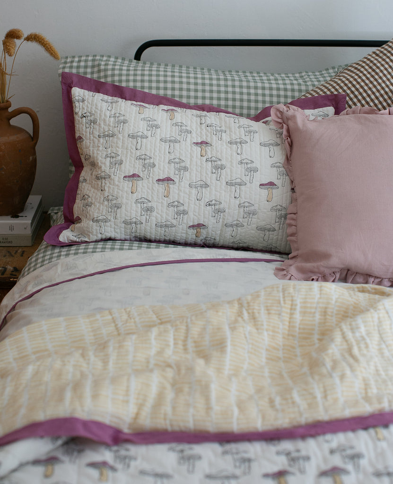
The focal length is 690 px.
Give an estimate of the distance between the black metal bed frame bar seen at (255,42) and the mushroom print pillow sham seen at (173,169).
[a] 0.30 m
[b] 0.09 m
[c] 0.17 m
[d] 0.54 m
d

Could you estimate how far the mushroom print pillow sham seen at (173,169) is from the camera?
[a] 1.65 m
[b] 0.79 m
a

